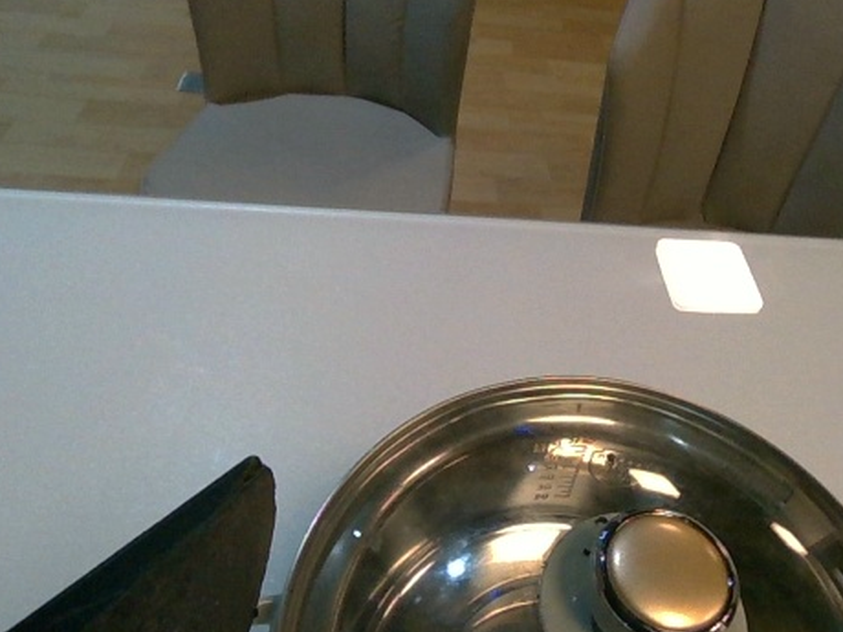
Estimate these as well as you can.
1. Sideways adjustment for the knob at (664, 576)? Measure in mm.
right by 38 mm
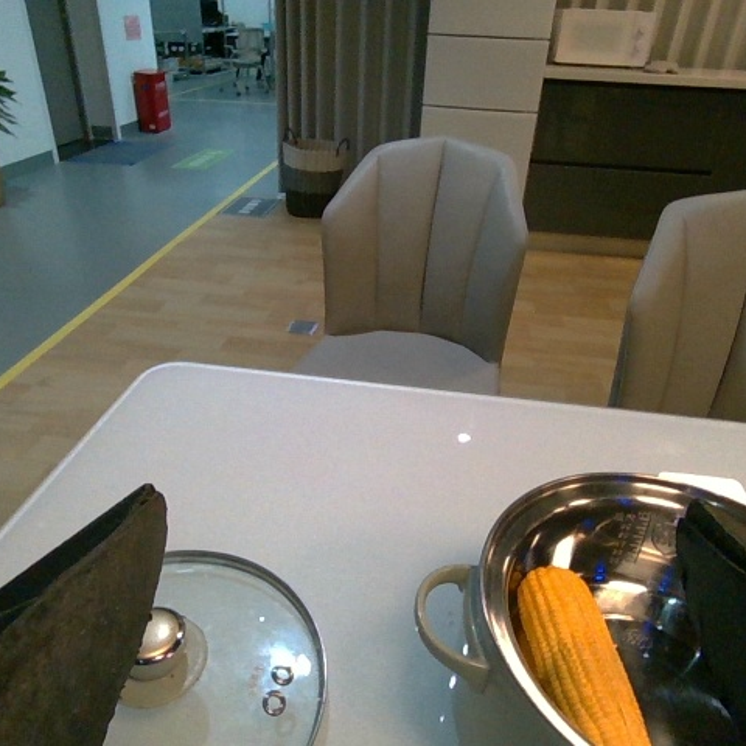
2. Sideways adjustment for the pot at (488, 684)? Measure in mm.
right by 61 mm
